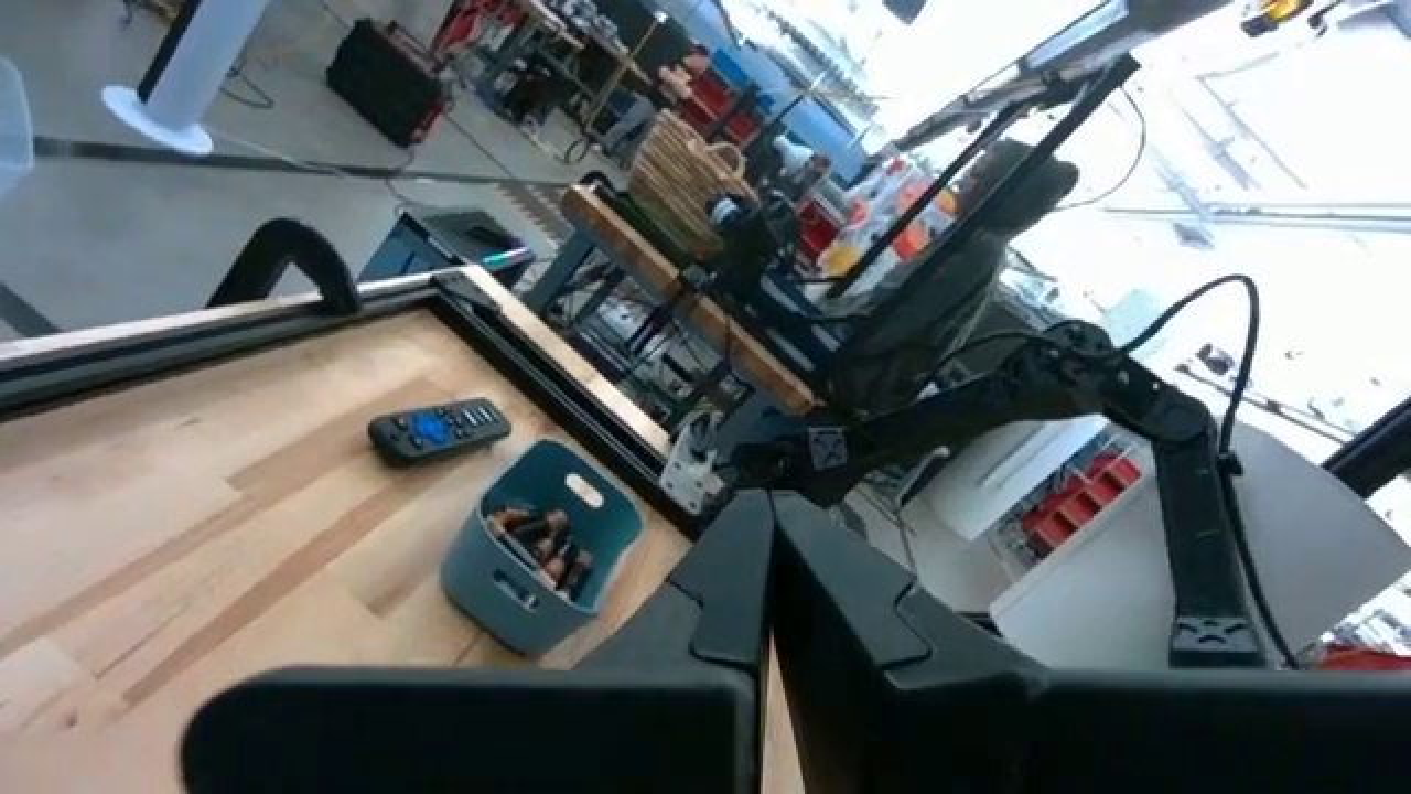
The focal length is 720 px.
The way the dark remote must go, vertically in the frame, to land at the teal bin at (492, 585) is down.
Horizontal centring requires the teal bin at (492, 585) to move toward the right.
